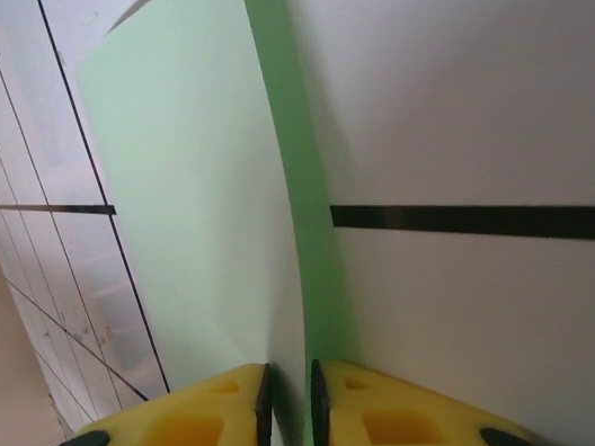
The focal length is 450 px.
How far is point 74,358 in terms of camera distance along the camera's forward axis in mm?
350

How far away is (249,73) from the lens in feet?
0.251

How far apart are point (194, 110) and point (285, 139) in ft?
0.092

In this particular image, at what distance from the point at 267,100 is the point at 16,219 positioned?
13.63 inches

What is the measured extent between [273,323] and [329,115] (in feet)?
0.155

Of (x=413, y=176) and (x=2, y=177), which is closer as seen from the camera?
(x=413, y=176)

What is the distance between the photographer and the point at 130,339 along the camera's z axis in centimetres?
20.5

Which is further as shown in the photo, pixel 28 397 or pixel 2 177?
pixel 28 397

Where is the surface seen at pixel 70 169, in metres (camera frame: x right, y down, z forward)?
(-0.097, -0.023, 0.187)

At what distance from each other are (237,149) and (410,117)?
0.037 metres

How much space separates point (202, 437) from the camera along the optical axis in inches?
2.82

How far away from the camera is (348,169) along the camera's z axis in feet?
0.236

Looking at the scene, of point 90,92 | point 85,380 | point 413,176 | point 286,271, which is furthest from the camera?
point 85,380

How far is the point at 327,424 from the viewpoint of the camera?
2.78 inches

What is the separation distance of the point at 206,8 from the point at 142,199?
0.224ft

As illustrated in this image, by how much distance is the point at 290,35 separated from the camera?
71 mm

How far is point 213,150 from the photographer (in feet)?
0.304

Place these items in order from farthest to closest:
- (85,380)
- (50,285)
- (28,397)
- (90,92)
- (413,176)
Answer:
(28,397) > (85,380) > (50,285) > (90,92) > (413,176)

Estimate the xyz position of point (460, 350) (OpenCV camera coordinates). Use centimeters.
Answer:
(2.4, 1.9, 6.8)

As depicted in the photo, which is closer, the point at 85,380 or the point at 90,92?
the point at 90,92

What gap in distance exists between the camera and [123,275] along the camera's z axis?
7.07 inches

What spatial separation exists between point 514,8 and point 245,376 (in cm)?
6.9

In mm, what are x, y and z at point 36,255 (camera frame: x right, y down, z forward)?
(-196, 24, 327)
